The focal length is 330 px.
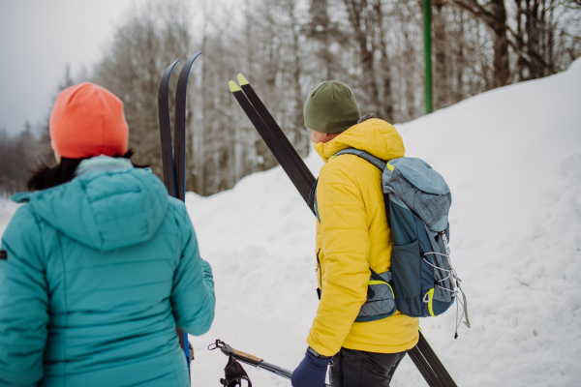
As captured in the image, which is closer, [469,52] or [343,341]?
[343,341]

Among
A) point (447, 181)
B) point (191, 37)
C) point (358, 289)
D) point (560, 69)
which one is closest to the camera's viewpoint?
point (358, 289)

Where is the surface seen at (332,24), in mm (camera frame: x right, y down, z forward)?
(1856, -7445, 14547)

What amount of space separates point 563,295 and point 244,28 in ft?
63.8

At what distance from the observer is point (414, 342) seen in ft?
5.22

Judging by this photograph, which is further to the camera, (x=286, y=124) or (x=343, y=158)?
(x=286, y=124)

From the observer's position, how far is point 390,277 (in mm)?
1445

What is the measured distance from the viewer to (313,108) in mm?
1629

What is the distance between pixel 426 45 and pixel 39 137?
22.8 meters

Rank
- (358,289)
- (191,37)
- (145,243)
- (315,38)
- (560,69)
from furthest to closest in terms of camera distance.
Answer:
(191,37), (315,38), (560,69), (358,289), (145,243)

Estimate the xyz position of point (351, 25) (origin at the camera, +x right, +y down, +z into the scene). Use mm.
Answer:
(2654, -7252, 14250)

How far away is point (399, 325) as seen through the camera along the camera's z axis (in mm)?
1479

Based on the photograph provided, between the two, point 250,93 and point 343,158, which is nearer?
point 343,158

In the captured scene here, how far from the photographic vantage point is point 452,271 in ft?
4.98

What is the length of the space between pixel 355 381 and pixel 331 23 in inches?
614

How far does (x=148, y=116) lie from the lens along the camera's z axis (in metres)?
18.4

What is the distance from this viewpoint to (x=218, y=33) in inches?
772

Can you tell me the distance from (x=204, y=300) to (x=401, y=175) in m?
0.94

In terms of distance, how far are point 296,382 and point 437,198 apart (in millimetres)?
1003

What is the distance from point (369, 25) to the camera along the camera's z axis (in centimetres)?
1391

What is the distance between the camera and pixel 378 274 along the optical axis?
143cm

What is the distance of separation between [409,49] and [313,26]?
16.0ft

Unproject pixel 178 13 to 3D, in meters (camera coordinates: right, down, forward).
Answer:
(-6.19, -10.00, 18.28)
